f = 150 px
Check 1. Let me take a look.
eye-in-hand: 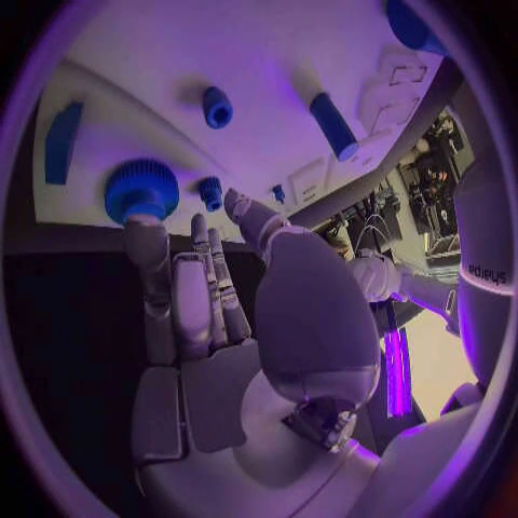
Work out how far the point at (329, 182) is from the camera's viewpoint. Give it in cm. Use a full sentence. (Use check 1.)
Measured from the camera, the point at (329, 182) is 24.1 cm away.
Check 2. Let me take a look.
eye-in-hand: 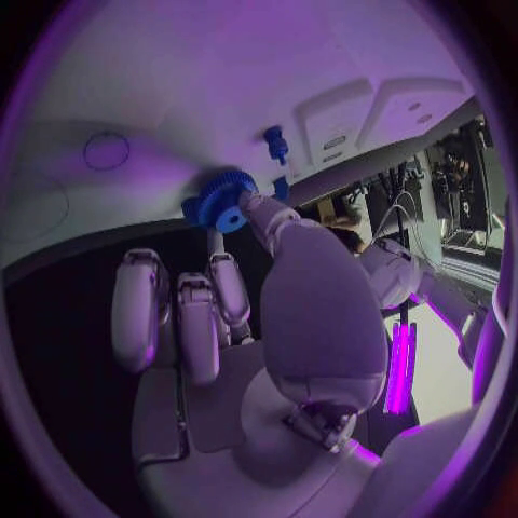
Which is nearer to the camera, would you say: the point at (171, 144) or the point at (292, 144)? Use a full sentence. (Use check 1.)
Looking at the point at (171, 144) and the point at (292, 144), the camera sits closer to the point at (171, 144).
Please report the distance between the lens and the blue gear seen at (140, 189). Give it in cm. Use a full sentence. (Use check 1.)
Measured from the camera, the blue gear seen at (140, 189) is 7.9 cm away.
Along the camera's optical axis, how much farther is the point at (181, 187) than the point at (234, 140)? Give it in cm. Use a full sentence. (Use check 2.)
The camera's distance to the point at (181, 187) is greater than its distance to the point at (234, 140) by 2.6 cm.
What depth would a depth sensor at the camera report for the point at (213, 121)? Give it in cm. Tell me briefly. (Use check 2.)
The scene depth at the point at (213, 121) is 6.4 cm.
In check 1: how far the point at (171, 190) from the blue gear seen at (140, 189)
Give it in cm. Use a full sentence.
The straight-line distance between the point at (171, 190) and the blue gear seen at (140, 189) is 2.5 cm.
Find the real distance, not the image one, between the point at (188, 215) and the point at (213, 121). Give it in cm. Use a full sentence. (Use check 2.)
The 3D distance between the point at (188, 215) and the point at (213, 121) comes to 7.7 cm.
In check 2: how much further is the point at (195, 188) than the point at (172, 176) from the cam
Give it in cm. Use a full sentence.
Relative to the camera, the point at (195, 188) is deeper than the point at (172, 176) by 3.1 cm.
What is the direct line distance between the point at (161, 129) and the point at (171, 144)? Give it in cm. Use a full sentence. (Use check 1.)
Between the point at (161, 129) and the point at (171, 144), the distance is 1.3 cm.
